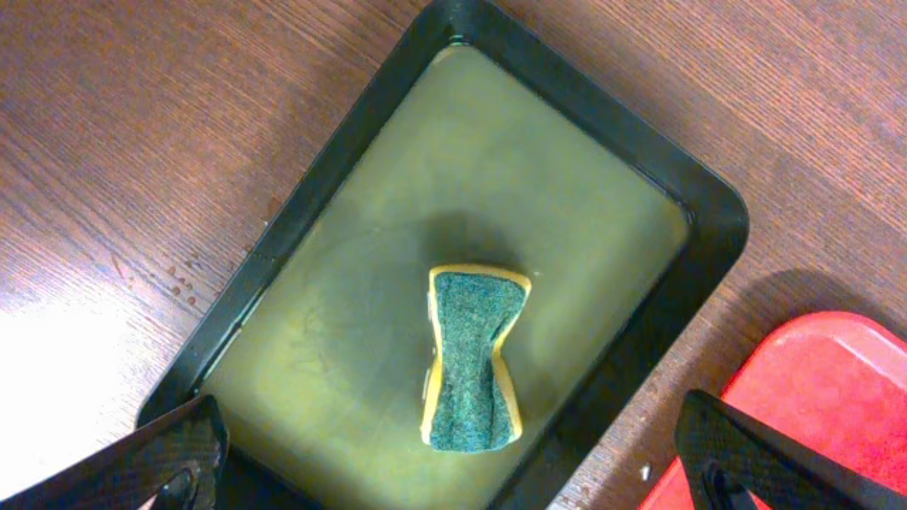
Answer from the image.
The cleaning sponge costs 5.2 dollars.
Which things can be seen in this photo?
A green and yellow sponge in a dark tray, part of a red object, a wooden surface and two dark gripper fingers.

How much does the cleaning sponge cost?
5.2 dollars

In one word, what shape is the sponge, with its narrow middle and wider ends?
Hourglass

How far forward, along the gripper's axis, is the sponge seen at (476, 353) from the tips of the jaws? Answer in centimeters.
11.2

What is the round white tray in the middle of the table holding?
The tray is rectangular and black-rimmed; it holds a sponge.

